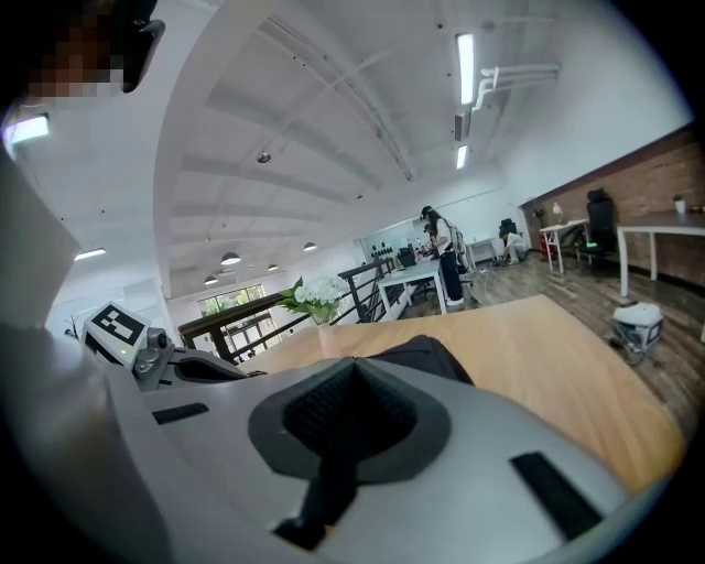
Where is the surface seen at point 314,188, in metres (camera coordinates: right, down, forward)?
(-1.117, -2.517, 4.306)

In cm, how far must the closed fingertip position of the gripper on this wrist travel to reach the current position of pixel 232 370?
16.3

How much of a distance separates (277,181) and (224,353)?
13.013 feet

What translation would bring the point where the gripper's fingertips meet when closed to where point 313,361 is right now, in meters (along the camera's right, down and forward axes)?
(-0.135, 0.239, 0.430)

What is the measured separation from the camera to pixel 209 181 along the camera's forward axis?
2451 millimetres

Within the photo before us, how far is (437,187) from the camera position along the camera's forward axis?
4.544 metres

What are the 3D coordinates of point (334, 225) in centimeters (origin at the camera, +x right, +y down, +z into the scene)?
(-73.6, -196.3, 599.5)

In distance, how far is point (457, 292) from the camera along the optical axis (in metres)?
2.251

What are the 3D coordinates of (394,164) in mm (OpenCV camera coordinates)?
(1126, -3144, 4030)

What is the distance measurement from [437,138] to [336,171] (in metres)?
2.608

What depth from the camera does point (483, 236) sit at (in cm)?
410.2

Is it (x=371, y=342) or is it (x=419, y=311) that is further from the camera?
(x=419, y=311)

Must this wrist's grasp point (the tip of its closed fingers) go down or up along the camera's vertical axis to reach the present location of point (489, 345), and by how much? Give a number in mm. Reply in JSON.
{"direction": "down", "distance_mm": 106}

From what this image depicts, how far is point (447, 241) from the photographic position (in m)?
2.249

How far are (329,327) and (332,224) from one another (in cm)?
593.6

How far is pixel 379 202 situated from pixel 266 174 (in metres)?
3.706

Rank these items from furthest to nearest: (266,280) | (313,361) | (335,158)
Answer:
(266,280) > (335,158) > (313,361)

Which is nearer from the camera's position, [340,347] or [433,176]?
[340,347]

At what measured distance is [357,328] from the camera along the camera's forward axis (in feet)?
2.431

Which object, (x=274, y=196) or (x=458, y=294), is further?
(x=274, y=196)

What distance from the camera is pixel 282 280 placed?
6007 millimetres

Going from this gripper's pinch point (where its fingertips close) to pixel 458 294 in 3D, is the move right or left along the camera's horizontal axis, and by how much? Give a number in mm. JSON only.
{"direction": "right", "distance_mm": 1571}

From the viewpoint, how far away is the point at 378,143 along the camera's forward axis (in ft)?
10.133

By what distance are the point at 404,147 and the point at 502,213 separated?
3.291 meters

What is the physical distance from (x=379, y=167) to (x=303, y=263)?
412.4 centimetres

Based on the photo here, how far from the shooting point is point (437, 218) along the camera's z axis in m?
2.292

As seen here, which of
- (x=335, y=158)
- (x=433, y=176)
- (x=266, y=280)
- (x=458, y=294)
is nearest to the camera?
(x=458, y=294)
